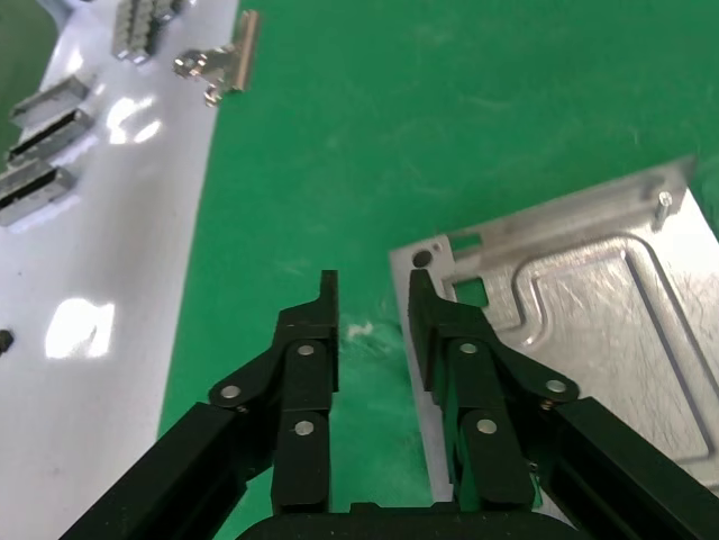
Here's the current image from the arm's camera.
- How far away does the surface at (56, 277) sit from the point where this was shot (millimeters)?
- about 446 millimeters
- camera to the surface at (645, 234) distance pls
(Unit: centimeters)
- about 18.1 centimeters
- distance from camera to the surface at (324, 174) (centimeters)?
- about 26.0 centimeters
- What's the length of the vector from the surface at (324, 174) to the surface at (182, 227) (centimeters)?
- about 19.0 centimeters
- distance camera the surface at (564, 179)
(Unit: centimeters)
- about 20.3 centimeters
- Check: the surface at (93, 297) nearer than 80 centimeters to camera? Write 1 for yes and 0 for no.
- 1
